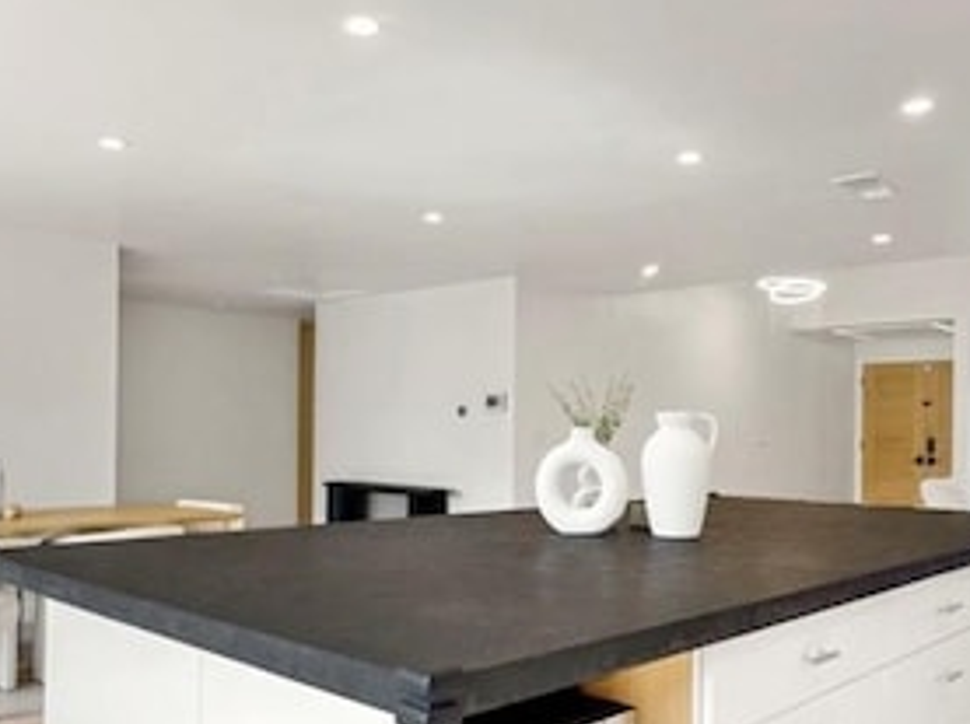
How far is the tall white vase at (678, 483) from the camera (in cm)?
228.9
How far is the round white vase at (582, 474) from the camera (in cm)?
231.4
